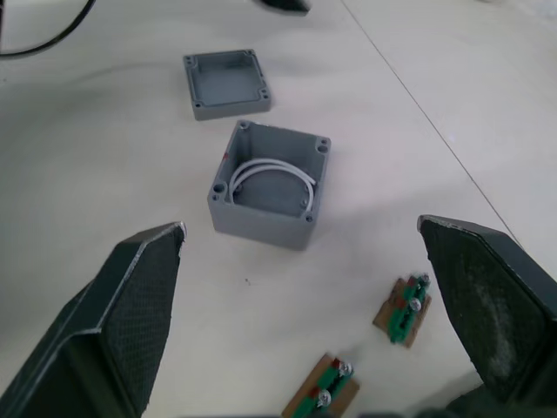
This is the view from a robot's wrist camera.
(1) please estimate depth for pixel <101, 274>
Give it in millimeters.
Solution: about 67 millimeters
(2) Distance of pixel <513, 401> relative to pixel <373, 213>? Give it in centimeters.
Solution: about 19.9 centimeters
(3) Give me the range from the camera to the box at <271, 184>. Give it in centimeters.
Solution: about 26.6 centimeters
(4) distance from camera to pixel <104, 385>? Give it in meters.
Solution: about 0.062 meters
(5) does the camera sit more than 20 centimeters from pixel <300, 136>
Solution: yes
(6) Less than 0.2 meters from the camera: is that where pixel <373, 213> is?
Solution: no
